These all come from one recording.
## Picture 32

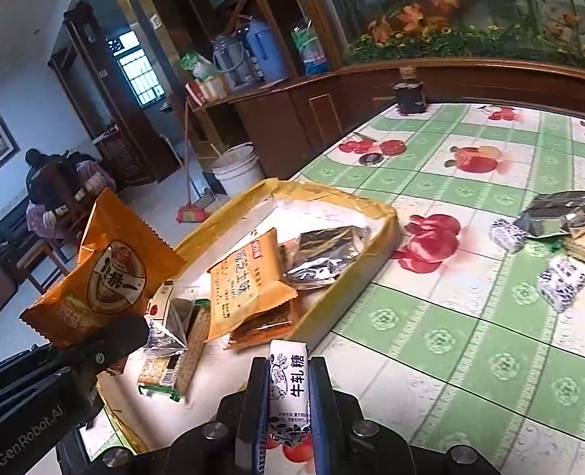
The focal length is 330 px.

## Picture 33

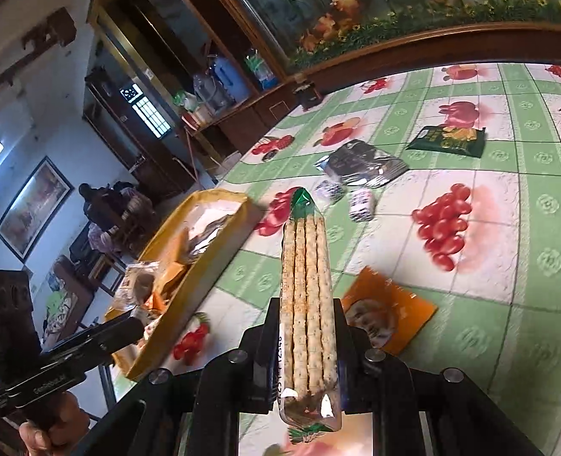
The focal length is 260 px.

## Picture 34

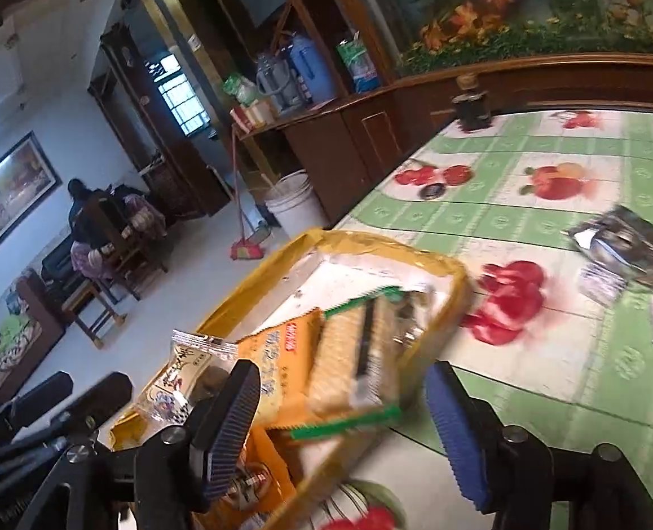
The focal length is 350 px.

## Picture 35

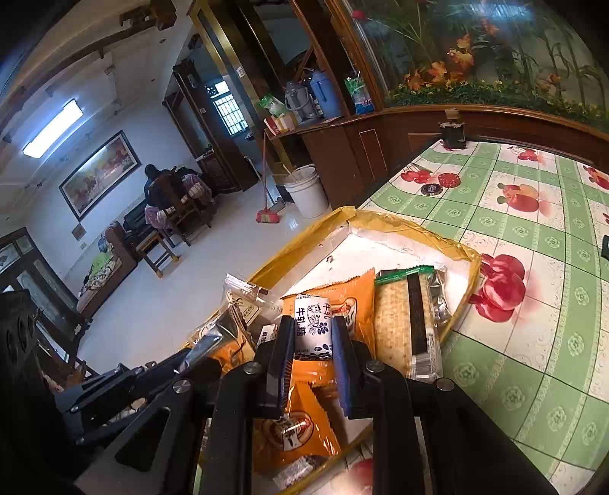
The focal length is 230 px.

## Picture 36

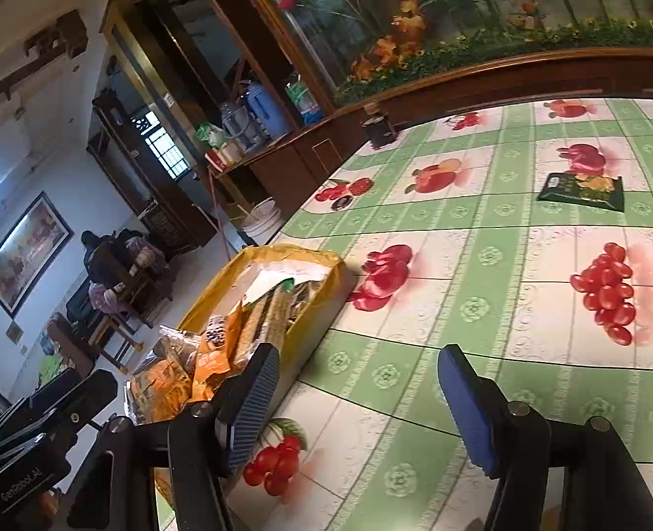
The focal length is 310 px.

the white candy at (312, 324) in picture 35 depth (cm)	12.1
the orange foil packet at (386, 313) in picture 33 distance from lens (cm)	16.2
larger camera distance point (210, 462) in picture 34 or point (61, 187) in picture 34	point (61, 187) in picture 34
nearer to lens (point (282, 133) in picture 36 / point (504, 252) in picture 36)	point (504, 252) in picture 36
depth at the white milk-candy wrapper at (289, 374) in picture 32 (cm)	10.6
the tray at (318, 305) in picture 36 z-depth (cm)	27.0
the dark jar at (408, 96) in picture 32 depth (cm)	56.1
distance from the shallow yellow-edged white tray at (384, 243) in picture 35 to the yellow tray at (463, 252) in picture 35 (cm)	10.1
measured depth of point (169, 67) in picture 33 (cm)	180.4
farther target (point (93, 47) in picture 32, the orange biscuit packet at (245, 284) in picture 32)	point (93, 47) in picture 32
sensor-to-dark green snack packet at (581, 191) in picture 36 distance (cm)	20.8
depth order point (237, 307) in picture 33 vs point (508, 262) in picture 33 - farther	point (237, 307) in picture 33
